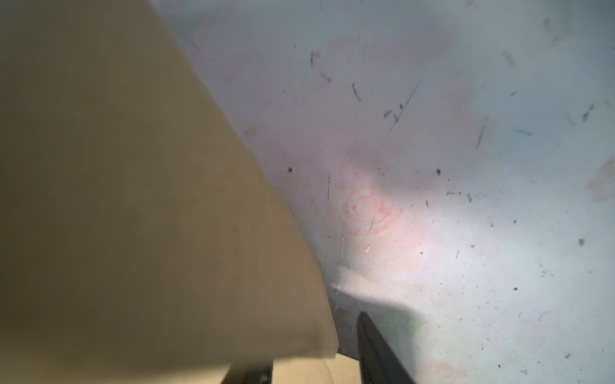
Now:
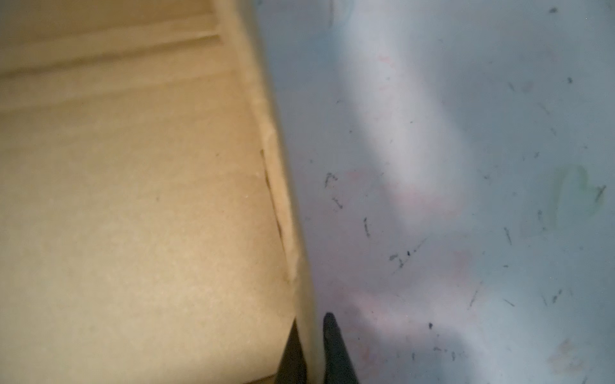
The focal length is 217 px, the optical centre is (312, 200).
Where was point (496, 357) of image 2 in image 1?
[519, 191]
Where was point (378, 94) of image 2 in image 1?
out of view
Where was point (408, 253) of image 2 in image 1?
[401, 106]
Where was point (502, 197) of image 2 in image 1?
[495, 19]
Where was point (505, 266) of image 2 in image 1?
[513, 94]
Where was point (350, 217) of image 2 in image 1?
[339, 87]
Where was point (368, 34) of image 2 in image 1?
out of view
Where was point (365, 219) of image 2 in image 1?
[353, 85]
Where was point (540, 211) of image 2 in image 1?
[548, 20]
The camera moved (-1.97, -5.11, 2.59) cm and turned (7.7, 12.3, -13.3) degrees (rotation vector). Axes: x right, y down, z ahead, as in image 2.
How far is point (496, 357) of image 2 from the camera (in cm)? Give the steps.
Same point in image 1: (519, 191)
Lens distortion: small, but non-square pixels can throw off triangulation
Depth by eye ≈ 13.7 cm
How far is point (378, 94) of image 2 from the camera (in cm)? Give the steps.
Same point in image 1: out of view, so can't triangulate
Depth by eye ≈ 10.5 cm
